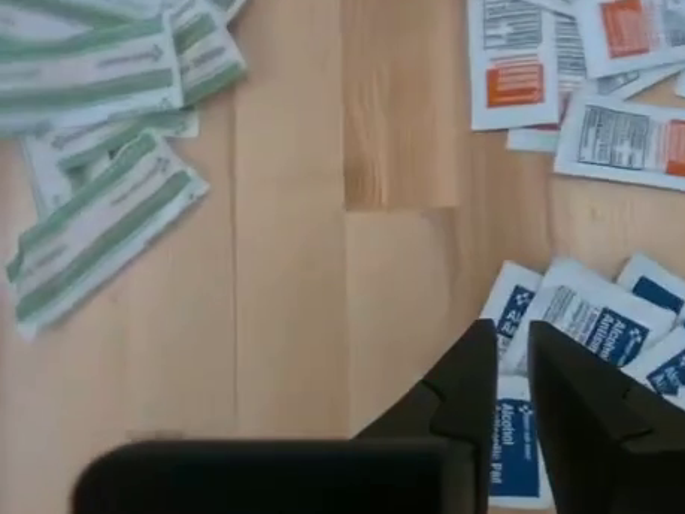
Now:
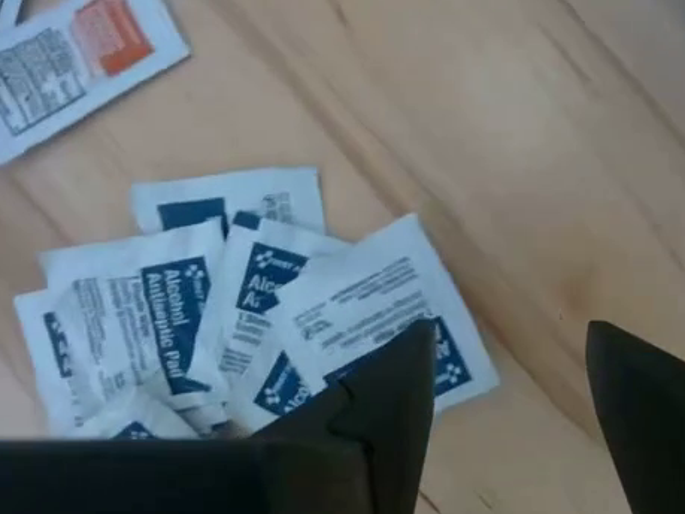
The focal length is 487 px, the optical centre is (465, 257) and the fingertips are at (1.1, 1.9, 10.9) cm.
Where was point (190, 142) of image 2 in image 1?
[683, 249]
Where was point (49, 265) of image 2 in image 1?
[556, 263]
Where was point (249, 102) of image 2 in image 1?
out of view
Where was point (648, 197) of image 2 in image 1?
out of view
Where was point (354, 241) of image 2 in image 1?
out of view
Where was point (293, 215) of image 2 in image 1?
out of view
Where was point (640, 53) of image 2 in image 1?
out of view
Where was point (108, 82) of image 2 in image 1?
[661, 175]
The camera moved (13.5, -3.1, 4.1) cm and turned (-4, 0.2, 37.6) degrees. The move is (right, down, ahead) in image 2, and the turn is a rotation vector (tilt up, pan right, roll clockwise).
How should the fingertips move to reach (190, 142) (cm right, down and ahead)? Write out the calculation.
Same point in image 1: (683, 249)
Lens distortion: small
With the camera's turn undone = (683, 249) rotated by (4, -0.2, -37.6) degrees = (622, 85)
Disparity in x = 622 - 190 = 432 px
Pixels from centre = 622 - 465 = 157 px
Depth = (focal length * move right - pixels from centre * move ahead) / disparity = (487 * 13.5 - 157 * 4.1) / 432 = (6574.5 - 643.7) / 432 = 5930.8 / 432 = 13.7 cm
Right of the camera = (x - centre x) * depth / focal length = (190 - 465) * 13.7 / 487 = -7.7 cm
Down from the camera = (y - centre y) * depth / focal length = (142 - 257) * 13.7 / 487 = -3.2 cm
Offset = (right, down, depth) - fingertips = (-7.7, -3.2, 13.7) - (1.1, 1.9, 10.9) = (-8.8, -5.1, 2.8) cm
If I closed now, would that point be between the fingertips? no
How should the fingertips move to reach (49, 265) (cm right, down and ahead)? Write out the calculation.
Same point in image 1: (556, 263)
Lens distortion: small
With the camera's turn undone = (556, 263) rotated by (4, -0.2, -37.6) degrees = (529, 175)
Disparity in x = 529 - 49 = 480 px
Pixels from centre = 529 - 465 = 64 px
Depth = (focal length * move right - pixels from centre * move ahead) / disparity = (487 * 13.5 - 64 * 4.1) / 480 = (6574.5 - 262.4) / 480 = 6312.1 / 480 = 13.2 cm
Right of the camera = (x - centre x) * depth / focal length = (49 - 465) * 13.2 / 487 = -11.3 cm
Down from the camera = (y - centre y) * depth / focal length = (265 - 257) * 13.2 / 487 = 0.2 cm
Offset = (right, down, depth) - fingertips = (-11.3, 0.2, 13.2) - (1.1, 1.9, 10.9) = (-12.4, -1.7, 2.3) cm
If I closed now, would that point be between the fingertips? no
